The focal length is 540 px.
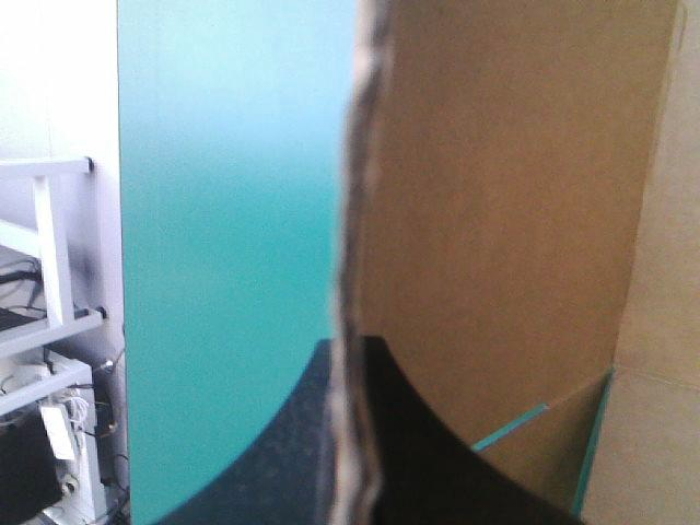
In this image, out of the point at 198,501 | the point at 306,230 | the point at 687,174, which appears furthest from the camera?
the point at 306,230

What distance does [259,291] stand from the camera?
0.436m

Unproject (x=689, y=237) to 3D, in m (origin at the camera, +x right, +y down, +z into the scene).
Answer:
(0.162, 0.001, 0.257)

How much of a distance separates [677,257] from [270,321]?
0.933ft

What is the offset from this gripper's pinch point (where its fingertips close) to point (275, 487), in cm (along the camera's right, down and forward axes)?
(-1.0, -0.1, -5.4)

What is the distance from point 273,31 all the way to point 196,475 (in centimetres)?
41.9

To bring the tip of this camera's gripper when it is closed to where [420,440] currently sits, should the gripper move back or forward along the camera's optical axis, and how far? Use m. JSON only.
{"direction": "back", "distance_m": 0.043}

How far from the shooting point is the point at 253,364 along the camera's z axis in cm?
45.4

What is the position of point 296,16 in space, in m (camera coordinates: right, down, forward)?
(-0.033, -0.149, 0.371)

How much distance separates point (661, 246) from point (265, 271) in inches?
10.74

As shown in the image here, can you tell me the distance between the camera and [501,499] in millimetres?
62

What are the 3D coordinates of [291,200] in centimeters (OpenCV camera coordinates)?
(-4.0, -2.6, 40.0)

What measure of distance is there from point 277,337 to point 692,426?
27.8 cm

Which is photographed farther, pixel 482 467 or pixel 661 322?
pixel 661 322

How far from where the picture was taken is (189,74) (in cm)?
45.0

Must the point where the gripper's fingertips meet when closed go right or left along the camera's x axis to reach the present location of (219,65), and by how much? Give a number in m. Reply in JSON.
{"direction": "left", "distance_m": 0.101}

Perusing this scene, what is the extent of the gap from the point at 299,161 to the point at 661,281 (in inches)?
9.31

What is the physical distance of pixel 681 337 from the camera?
10.45 inches

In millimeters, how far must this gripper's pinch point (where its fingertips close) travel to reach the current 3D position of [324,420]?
37

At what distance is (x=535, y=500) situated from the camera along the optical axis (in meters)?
0.061

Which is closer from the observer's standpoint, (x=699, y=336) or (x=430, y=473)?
(x=430, y=473)

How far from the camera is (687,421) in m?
0.270

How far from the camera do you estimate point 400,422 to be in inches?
3.22

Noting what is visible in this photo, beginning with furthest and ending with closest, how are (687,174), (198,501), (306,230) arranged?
(306,230) → (687,174) → (198,501)

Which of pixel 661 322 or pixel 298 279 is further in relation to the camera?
pixel 298 279

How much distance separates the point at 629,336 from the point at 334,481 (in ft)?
0.853

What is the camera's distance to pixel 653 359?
0.275 metres
